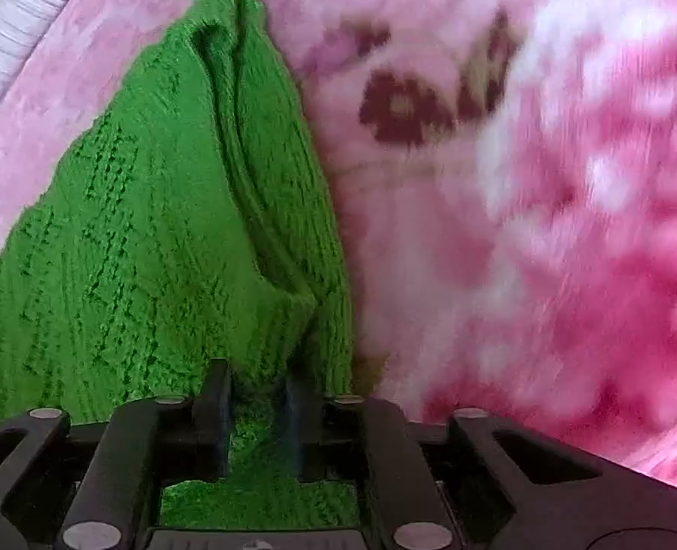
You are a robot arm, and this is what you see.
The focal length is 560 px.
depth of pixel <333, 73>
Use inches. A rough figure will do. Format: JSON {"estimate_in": 9}
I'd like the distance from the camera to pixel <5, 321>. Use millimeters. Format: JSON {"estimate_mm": 254}
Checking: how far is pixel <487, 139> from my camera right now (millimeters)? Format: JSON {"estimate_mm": 163}
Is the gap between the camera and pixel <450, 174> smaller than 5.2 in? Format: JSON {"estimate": false}
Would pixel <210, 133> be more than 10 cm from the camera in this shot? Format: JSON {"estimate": true}
